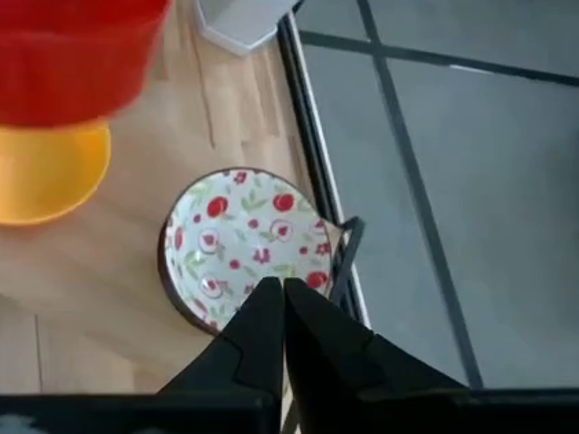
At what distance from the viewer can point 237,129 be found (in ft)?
2.011

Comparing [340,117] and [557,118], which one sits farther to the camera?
[557,118]

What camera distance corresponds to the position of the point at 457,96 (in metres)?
2.325

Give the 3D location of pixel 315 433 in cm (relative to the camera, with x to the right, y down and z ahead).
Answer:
(0.5, 3.8, 7.9)

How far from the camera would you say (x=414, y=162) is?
201.3cm

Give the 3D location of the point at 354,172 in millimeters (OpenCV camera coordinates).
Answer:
(254, -178, 1829)

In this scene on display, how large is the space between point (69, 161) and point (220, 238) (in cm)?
12.6

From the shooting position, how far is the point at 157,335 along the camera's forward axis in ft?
1.095

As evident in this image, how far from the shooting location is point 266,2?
0.564 meters

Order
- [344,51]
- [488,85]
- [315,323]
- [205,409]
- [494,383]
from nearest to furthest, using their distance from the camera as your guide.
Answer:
[205,409]
[315,323]
[494,383]
[344,51]
[488,85]

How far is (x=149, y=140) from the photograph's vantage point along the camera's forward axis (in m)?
0.381

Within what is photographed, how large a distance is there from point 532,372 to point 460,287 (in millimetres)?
467

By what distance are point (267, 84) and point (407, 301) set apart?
1.273 m

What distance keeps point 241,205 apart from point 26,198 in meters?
0.155

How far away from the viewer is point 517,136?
243.1cm

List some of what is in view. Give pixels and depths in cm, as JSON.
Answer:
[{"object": "patterned bowl", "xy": [250, 249], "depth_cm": 35.3}]

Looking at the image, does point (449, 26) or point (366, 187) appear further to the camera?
point (449, 26)

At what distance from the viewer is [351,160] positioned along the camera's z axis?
184.6 centimetres
